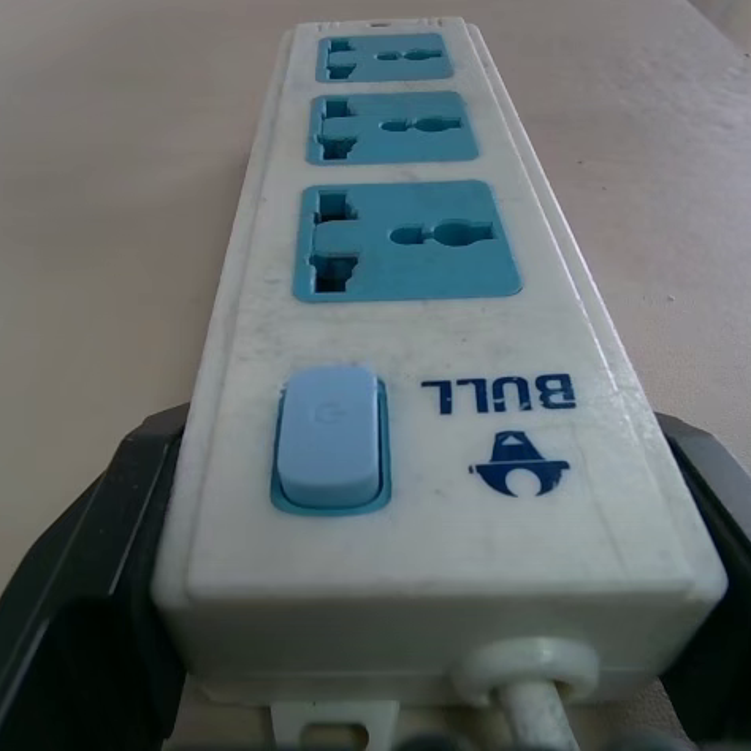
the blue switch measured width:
1.2 centimeters.
